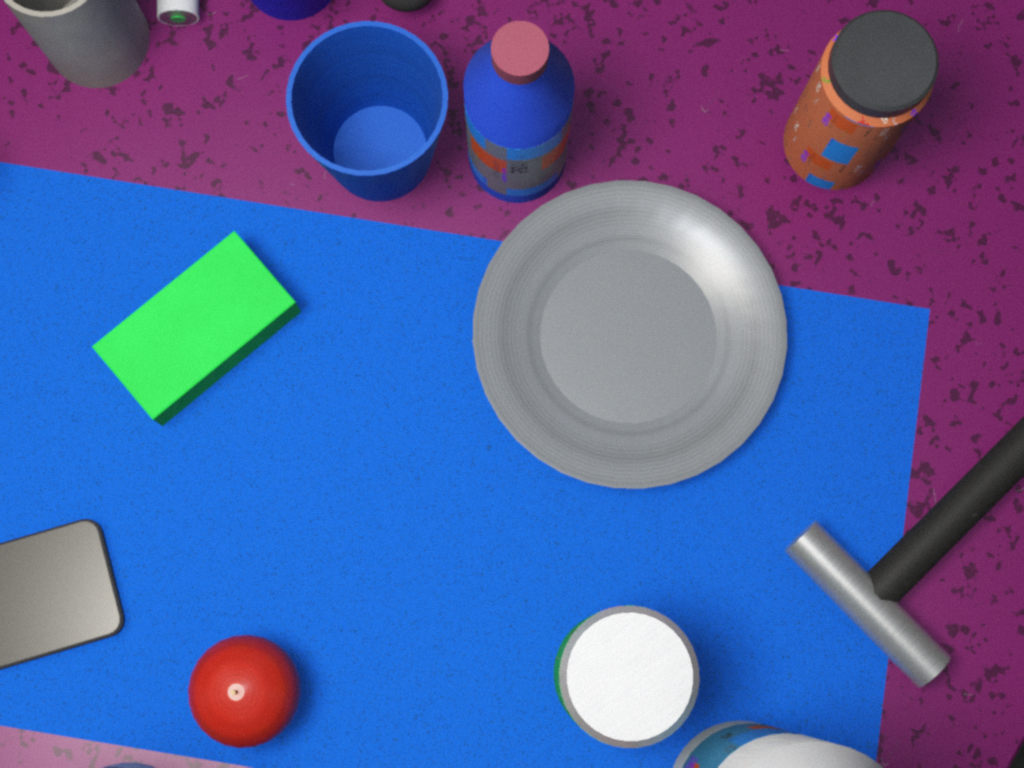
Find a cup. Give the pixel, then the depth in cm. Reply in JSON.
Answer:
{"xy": [369, 107], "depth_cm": 99.1}

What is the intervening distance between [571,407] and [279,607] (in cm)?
21.2

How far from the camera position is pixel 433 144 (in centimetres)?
90.1

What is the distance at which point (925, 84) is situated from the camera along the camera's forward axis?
2.780ft

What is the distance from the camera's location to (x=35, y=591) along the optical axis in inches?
36.81

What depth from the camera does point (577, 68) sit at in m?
1.000

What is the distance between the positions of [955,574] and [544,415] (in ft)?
0.869

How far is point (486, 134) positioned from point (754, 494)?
27.3 cm

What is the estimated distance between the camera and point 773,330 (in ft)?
3.137

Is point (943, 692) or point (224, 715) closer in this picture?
point (224, 715)

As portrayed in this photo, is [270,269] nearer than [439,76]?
No

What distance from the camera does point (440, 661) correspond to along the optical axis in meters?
0.937

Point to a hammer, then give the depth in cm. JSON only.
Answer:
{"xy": [910, 560], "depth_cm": 92.3}

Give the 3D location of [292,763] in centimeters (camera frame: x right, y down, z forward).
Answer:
(-12.9, 22.3, 92.7)

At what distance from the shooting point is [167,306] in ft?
3.093

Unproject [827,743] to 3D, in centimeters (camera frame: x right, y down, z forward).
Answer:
(14.1, 16.0, 70.2)

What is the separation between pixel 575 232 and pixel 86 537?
34.8cm

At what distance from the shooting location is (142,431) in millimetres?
960

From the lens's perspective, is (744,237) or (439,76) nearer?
(439,76)
